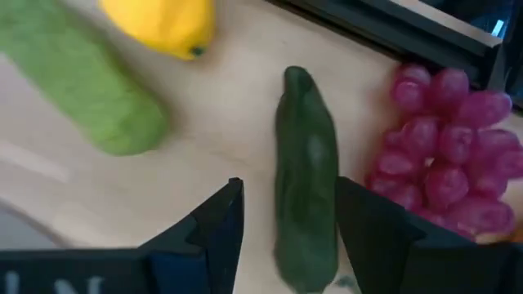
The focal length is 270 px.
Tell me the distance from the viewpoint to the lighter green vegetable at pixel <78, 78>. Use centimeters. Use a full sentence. The camera depth at the lighter green vegetable at pixel <78, 78> is 13.0 cm.
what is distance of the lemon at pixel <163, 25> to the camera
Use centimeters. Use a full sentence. In this image, the depth of the lemon at pixel <163, 25> is roughly 12.4 cm.
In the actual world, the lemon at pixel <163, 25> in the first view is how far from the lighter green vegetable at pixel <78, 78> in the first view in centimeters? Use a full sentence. The lemon at pixel <163, 25> in the first view and the lighter green vegetable at pixel <78, 78> in the first view sit about 5.1 cm from each other.
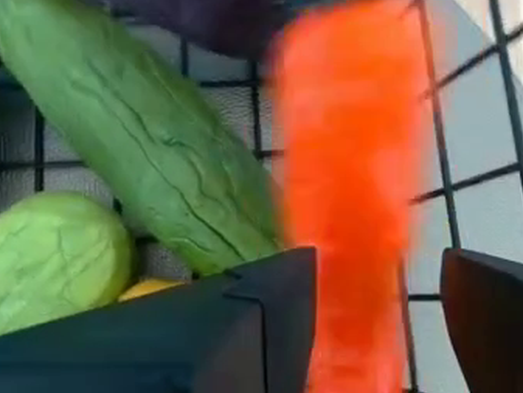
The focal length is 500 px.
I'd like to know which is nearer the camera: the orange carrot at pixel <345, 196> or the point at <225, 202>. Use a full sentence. Of the orange carrot at pixel <345, 196> and the point at <225, 202>, the shallower in depth is the orange carrot at pixel <345, 196>.
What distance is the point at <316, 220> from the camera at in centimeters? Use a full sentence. The distance between the lens and the point at <316, 220> is 12.3 cm.
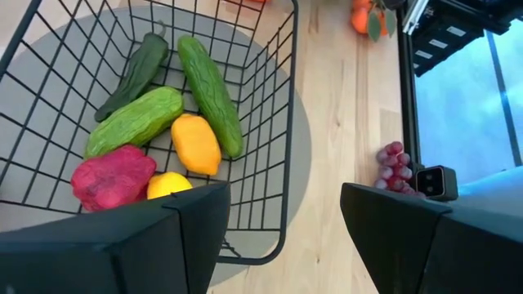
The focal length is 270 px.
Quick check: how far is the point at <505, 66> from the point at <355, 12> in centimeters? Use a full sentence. In the real scene, the point at <505, 66> and the point at <355, 12> are separated by 217.8 cm, point to point.
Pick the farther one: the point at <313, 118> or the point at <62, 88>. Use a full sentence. When the point at <313, 118> and the point at <62, 88> are compared by camera distance, the farther is the point at <313, 118>.
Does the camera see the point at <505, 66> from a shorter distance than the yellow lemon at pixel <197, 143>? no
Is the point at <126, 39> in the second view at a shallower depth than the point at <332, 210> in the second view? no
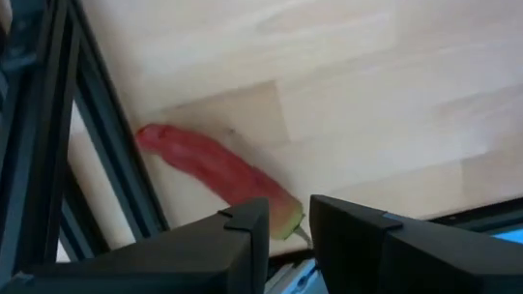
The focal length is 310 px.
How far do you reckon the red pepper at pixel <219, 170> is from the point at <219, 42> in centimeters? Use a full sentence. Measured point to point, the red pepper at pixel <219, 170> and the point at <219, 42> are 8.6 cm apart.
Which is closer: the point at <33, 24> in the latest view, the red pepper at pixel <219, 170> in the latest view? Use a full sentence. From the camera's viewpoint, the closer of the point at <33, 24> in the latest view and the red pepper at pixel <219, 170> in the latest view is the point at <33, 24> in the latest view.
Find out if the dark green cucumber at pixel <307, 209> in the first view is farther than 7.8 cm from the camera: yes
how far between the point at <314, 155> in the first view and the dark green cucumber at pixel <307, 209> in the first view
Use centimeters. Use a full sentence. From the point at <314, 155> in the first view to the dark green cucumber at pixel <307, 209> in the first view it is 3.0 cm.
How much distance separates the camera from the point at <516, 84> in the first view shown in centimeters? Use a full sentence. In camera coordinates, the point at <516, 84> in the first view shown has a depth of 13.4 cm.
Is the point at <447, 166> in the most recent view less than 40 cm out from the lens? yes
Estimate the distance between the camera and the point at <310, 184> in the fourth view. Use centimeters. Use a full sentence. Seen from the camera, the point at <310, 184> in the fourth view lies at a depth of 24.9 cm.
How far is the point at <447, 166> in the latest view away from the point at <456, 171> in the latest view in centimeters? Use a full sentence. The point at <447, 166> in the latest view and the point at <456, 171> in the latest view sit about 1.0 cm from each other.
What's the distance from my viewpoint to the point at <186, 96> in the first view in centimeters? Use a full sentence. The depth of the point at <186, 96> in the first view is 16.6 cm.
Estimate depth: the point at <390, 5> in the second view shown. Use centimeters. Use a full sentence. In camera coordinates, the point at <390, 5> in the second view shown has a depth of 11.8 cm.
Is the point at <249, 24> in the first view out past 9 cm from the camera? yes
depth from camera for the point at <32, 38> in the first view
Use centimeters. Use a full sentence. The camera depth at the point at <32, 38> in the first view is 12.8 cm.
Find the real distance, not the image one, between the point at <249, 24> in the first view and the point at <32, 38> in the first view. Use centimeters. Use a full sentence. The estimated distance from the point at <32, 38> in the first view to the point at <249, 24> in the first view is 11.1 cm.
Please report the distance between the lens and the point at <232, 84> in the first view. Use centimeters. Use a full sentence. Along the camera's viewing axis, the point at <232, 84> in the first view is 16.5 cm out.
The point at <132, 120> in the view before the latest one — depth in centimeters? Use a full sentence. The point at <132, 120> in the view before the latest one has a depth from the camera of 27.9 cm.
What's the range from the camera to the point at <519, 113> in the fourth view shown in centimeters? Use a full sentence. The range from the camera to the point at <519, 113> in the fourth view shown is 23.8 cm.
